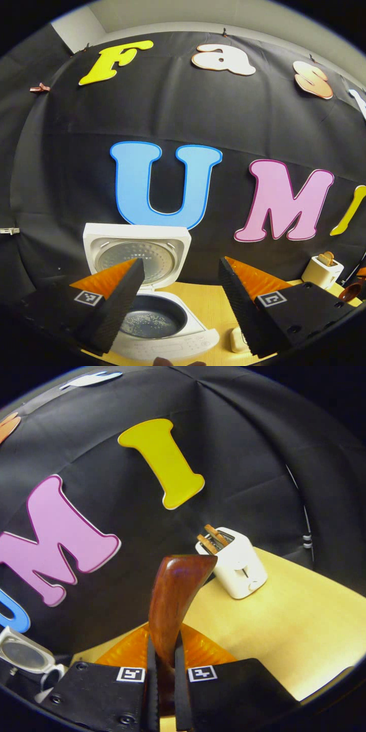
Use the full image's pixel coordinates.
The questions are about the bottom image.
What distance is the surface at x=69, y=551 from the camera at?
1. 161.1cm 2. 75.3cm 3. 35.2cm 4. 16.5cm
3
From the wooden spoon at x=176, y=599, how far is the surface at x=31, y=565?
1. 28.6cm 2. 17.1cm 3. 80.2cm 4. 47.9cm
4
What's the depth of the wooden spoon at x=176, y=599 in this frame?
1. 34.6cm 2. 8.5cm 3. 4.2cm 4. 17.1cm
2
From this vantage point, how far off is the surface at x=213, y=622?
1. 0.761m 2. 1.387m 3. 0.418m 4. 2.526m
3
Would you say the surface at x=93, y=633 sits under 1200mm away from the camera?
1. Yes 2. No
1
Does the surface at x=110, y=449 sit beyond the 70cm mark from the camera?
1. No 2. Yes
1
